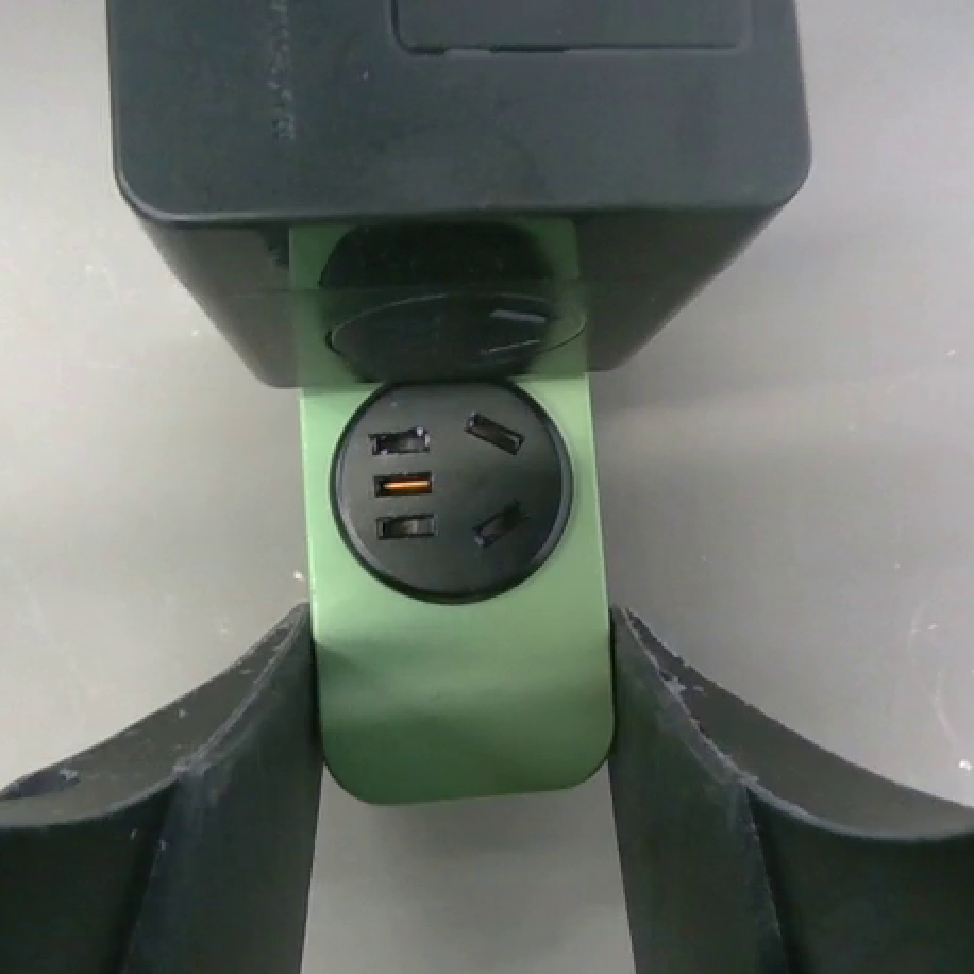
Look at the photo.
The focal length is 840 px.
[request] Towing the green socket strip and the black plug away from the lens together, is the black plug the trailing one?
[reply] Yes.
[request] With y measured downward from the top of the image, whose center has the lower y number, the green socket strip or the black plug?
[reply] The black plug.
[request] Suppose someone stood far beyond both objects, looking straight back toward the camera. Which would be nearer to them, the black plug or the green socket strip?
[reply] The green socket strip.
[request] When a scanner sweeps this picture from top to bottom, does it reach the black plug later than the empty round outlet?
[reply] No.
